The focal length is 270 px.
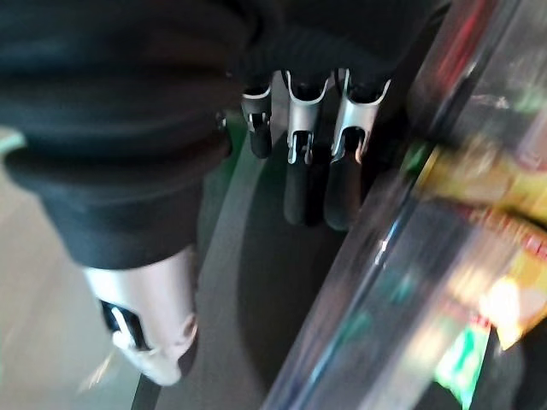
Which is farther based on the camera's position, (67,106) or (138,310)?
(138,310)

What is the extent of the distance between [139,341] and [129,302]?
1.5 centimetres

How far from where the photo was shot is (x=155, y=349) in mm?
80

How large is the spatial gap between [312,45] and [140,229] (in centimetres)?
5.7

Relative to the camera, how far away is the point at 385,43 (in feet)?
0.216

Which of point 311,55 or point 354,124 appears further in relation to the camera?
point 354,124

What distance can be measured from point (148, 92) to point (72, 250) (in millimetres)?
43

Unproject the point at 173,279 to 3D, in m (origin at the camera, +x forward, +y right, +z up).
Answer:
(0.073, -0.023, -0.017)

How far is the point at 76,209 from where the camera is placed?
55 mm

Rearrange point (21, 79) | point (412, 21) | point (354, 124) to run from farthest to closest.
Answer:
point (354, 124) > point (412, 21) > point (21, 79)

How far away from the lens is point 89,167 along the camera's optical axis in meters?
0.049

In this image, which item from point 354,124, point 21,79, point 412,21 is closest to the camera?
point 21,79

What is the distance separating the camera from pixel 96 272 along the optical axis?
6.6 centimetres

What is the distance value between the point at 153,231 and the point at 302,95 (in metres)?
0.099

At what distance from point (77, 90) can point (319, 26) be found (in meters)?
0.048

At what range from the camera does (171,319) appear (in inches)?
3.06

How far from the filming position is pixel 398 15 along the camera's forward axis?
0.060m

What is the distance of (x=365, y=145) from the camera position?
12.6cm

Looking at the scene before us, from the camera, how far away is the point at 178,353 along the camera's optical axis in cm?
8.4

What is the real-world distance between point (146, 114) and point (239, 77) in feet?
0.113

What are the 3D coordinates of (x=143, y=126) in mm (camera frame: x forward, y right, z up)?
(45, -20, 15)

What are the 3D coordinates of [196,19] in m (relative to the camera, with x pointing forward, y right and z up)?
(0.042, -0.010, 0.031)

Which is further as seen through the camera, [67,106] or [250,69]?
[250,69]
